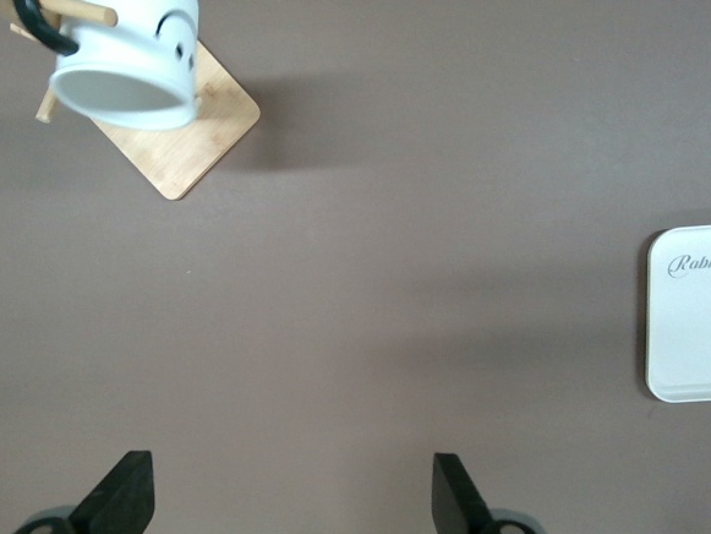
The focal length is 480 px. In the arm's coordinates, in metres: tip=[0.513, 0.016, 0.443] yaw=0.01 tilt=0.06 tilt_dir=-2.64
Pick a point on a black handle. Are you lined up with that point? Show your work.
Black handle: at (54, 42)
Where the gripper would land: (332, 307)
Offset right in the picture: about -0.144 m
Offset up in the picture: about 0.196 m
Picture right, in the arm's axes = (cos(yaw), sin(yaw)) = (cos(0.01), sin(0.01)) = (1.000, 0.010)
Picture up, in the arm's axes = (-sin(yaw), cos(yaw)) = (-0.010, 1.000)
Move = offset right * picture right + offset up * picture up = -0.144 * (1.000, 0.010) + 0.196 * (-0.010, 1.000) = (-0.146, 0.195) m
New position = tip + move = (0.513, 0.016) + (-0.146, 0.195) = (0.367, 0.211) m
Length of the move = sqrt((-0.146)^2 + 0.195^2) = 0.244 m
Lined up (within 0.02 m)? 0.244 >= 0.02, so no
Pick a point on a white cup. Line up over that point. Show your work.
White cup: at (125, 74)
Where the gripper would land: (332, 307)
Offset right in the picture: about -0.114 m
Offset up in the picture: about 0.185 m
Picture right, in the arm's axes = (cos(yaw), sin(yaw)) = (cos(0.01), sin(0.01)) = (1.000, 0.010)
Picture up, in the arm's axes = (-sin(yaw), cos(yaw)) = (-0.010, 1.000)
Move = offset right * picture right + offset up * picture up = -0.114 * (1.000, 0.010) + 0.185 * (-0.010, 1.000) = (-0.116, 0.184) m
New position = tip + move = (0.513, 0.016) + (-0.116, 0.184) = (0.397, 0.200) m
Length of the move = sqrt((-0.116)^2 + 0.184^2) = 0.218 m
Lined up before the move (within 0.02 m)? 0.218 >= 0.02, so no
